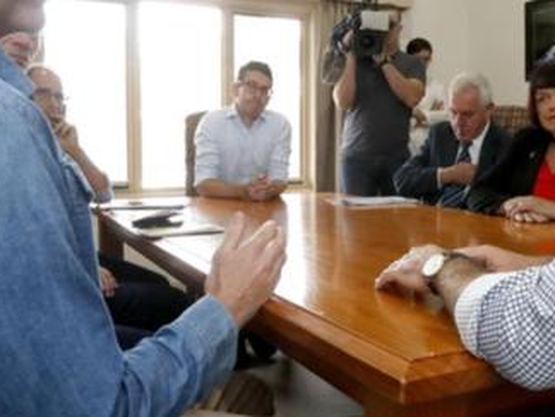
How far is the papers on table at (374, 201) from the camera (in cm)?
227.5
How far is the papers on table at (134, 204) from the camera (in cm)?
246.8
